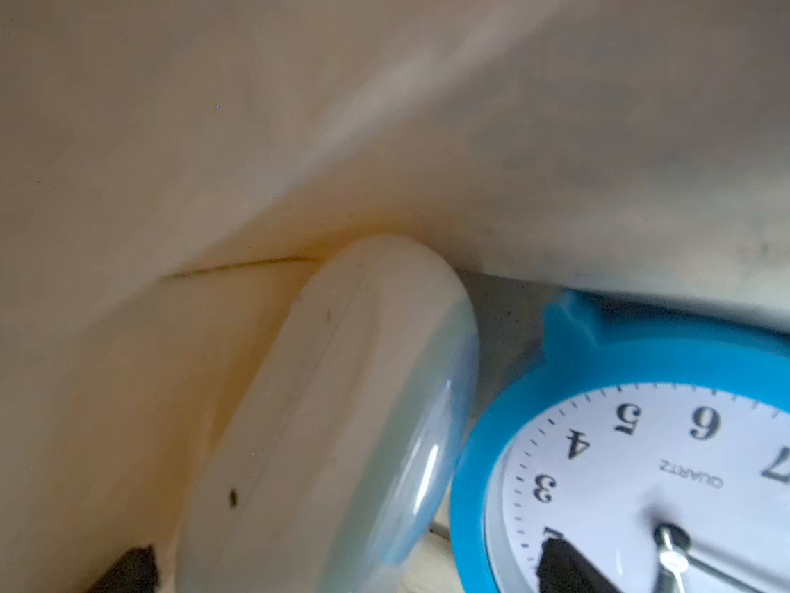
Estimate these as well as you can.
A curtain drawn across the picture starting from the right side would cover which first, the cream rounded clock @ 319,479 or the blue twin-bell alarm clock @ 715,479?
the blue twin-bell alarm clock

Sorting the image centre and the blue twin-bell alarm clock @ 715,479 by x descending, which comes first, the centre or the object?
the object

